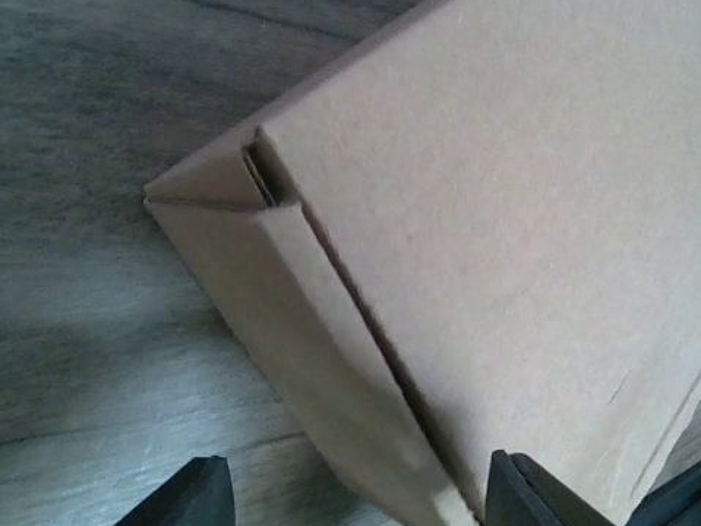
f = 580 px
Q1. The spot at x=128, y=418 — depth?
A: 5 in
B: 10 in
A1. A

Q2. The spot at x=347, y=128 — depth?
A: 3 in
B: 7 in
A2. A

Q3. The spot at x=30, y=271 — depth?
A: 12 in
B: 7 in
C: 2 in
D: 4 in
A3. D

